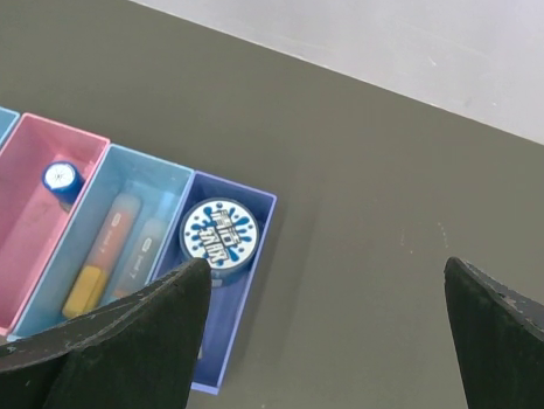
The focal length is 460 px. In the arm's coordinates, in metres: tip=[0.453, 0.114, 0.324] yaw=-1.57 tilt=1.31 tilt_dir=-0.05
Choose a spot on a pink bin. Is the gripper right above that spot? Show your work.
Pink bin: pixel (15, 220)
Going straight down, the gripper lands at: (258, 363)
Gap right in the image ≈ -0.227 m
Gap up in the image ≈ 0.114 m
Image right, in the arm's axes = (cos(yaw), sin(yaw)) = (cos(-1.57), sin(-1.57)) = (0.001, -1.000)
Image up, in the arm's axes = (-sin(yaw), cos(yaw)) = (1.000, 0.001)
Move = gap right * image right + gap up * image up = -0.227 * (0.001, -1.000) + 0.114 * (1.000, 0.001) = (0.114, 0.227) m
Target = tip + move = (0.453, 0.114) + (0.114, 0.227) = (0.567, 0.341) m
Length of the move = sqrt(0.114^2 + 0.227^2) = 0.254 m
Lined up (within 0.02 m)? 0.254 >= 0.02, so no
